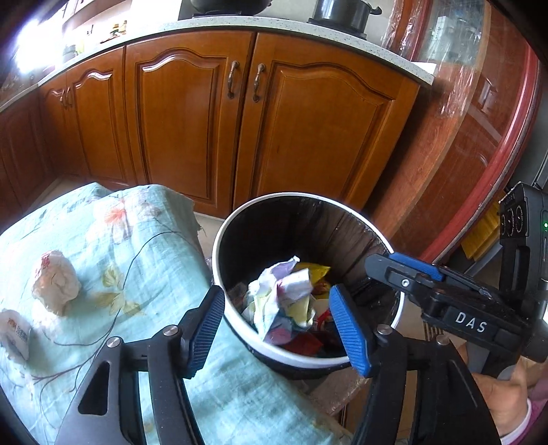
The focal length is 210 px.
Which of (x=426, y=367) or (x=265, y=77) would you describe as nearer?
(x=426, y=367)

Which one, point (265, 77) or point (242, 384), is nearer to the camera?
point (242, 384)

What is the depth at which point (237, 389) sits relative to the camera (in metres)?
0.12

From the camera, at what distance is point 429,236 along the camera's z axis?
0.40 m

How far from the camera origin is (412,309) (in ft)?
2.54

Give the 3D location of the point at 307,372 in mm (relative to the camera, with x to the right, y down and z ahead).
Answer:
(24, 111, 143)

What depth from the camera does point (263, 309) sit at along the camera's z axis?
0.14 meters

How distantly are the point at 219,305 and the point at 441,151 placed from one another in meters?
0.60

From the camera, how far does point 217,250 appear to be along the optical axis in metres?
0.18

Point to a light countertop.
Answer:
[274,25]

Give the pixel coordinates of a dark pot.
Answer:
(342,13)

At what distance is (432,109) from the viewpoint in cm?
41.8

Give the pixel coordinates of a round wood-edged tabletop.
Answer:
(480, 154)

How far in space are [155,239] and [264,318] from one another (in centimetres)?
14.7

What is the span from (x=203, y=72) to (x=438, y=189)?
0.70 metres

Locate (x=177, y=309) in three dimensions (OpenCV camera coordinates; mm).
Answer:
(-84, 63, 156)

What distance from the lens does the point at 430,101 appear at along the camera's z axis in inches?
16.61

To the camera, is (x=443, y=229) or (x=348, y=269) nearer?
(x=348, y=269)

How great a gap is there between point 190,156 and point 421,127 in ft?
2.52

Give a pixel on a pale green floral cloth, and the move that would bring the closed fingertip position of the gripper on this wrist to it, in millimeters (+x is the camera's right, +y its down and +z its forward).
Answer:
(144, 239), offset (-143, -29, 65)

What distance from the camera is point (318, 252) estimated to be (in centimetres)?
31.3
